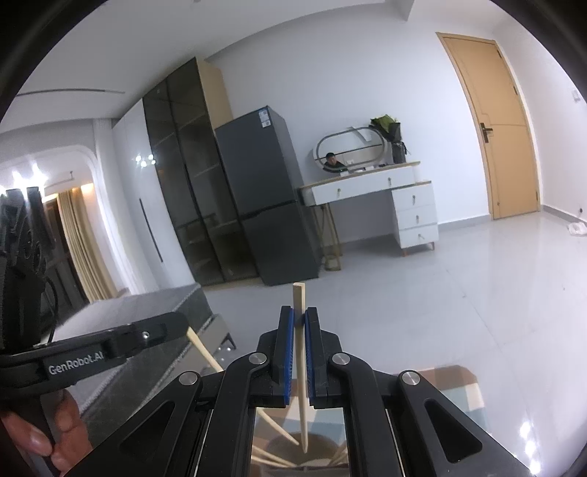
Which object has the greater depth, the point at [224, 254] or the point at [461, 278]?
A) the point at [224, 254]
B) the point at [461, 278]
A)
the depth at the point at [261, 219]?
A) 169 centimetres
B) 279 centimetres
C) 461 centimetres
A)
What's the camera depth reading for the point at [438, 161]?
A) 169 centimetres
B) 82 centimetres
A)
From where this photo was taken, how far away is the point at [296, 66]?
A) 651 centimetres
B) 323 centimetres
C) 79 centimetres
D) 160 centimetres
D)
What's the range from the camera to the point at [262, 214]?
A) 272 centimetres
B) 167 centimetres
B)
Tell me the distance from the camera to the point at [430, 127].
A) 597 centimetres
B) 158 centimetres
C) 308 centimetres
B)
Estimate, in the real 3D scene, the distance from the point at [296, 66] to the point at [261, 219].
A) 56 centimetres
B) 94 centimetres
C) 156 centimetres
C)
